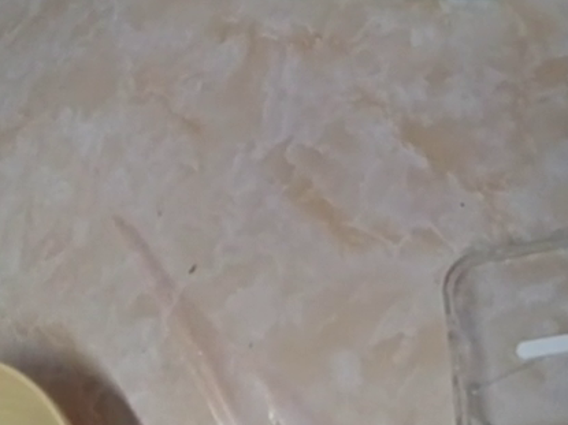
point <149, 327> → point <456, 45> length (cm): 19.2
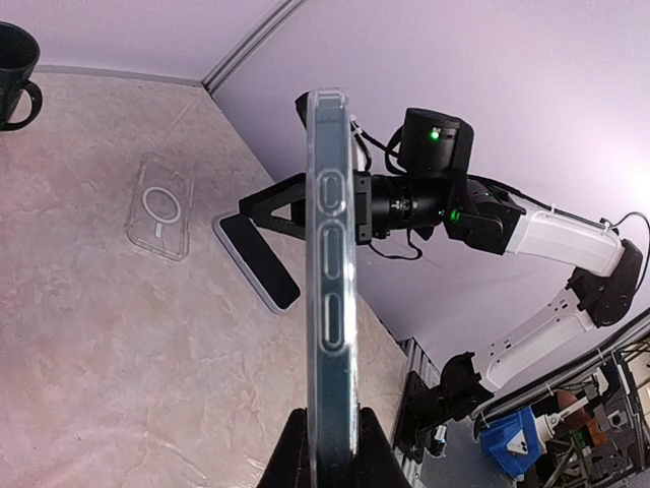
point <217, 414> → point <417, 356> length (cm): 54.2
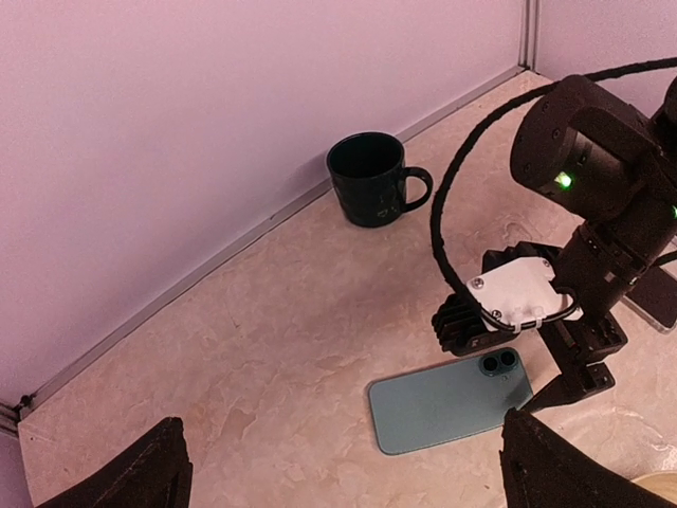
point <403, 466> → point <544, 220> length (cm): 32.3
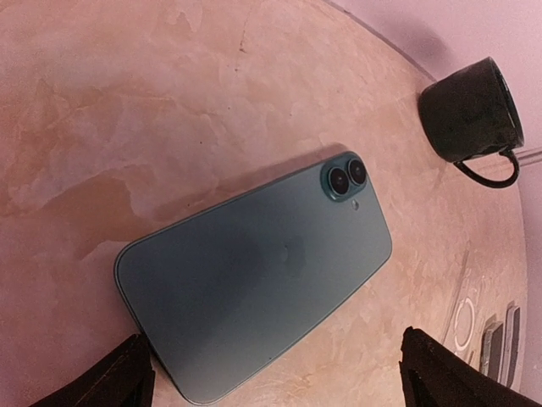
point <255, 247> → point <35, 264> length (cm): 8.7
